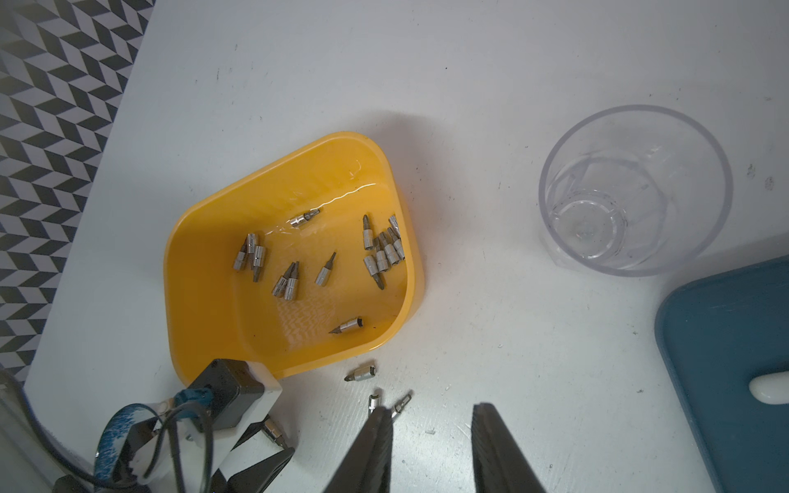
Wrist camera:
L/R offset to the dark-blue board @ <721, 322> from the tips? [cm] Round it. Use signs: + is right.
21
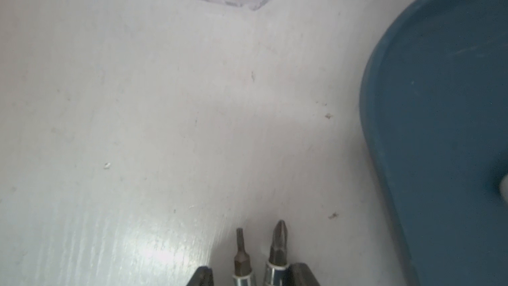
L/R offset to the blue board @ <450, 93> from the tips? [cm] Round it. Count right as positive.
8
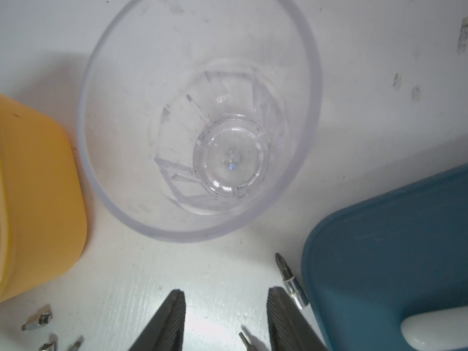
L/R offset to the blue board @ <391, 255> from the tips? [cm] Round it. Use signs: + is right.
11
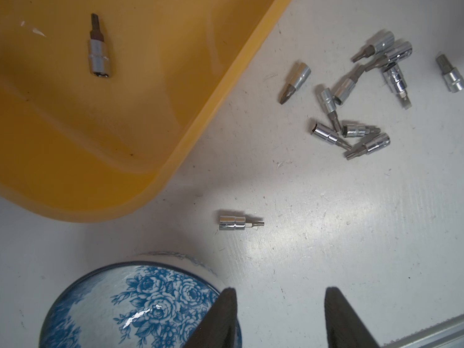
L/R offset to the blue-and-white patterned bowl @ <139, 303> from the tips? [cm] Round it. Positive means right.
-10
